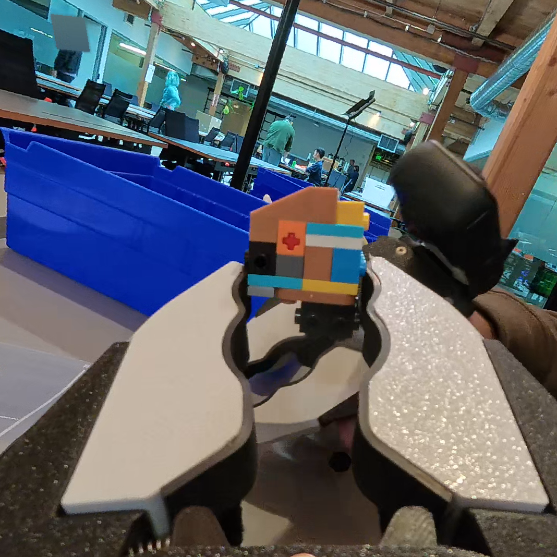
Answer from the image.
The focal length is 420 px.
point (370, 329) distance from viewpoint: 4in
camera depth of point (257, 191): 40in
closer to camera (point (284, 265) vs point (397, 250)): point (284, 265)
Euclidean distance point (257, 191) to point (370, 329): 37in
